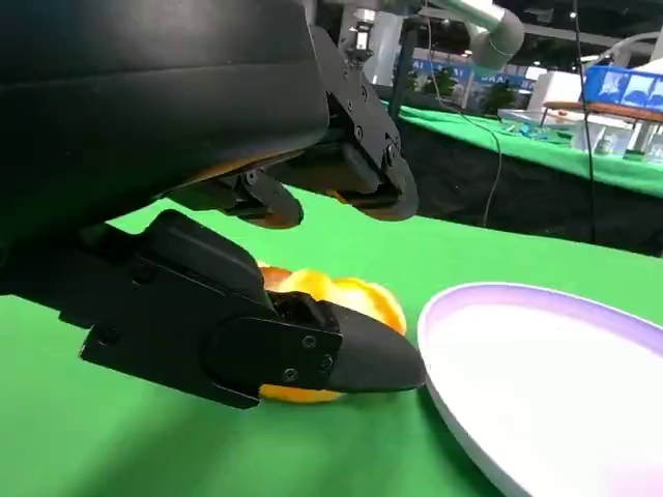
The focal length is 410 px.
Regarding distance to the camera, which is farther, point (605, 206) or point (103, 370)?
point (605, 206)

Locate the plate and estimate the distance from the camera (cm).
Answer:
(549, 362), 24.2 cm

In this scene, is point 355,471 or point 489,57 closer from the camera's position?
point 355,471

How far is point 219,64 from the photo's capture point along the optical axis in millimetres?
65

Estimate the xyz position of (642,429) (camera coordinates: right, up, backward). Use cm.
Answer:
(15.2, -9.0, -20.1)

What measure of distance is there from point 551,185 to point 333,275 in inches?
26.57

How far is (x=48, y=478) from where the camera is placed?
0.446ft

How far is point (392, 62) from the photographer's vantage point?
66.01 inches

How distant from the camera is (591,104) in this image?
87.6 cm

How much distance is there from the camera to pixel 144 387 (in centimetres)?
18.1

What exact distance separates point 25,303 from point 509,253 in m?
0.422

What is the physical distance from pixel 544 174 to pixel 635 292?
19.03 inches

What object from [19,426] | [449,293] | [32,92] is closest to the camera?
[32,92]

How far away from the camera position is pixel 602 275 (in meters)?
0.418

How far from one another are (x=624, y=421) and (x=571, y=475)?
6.1cm

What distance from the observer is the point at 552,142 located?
33.97 inches

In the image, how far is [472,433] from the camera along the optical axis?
0.488 feet

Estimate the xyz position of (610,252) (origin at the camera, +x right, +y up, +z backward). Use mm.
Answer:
(338, -3, -500)
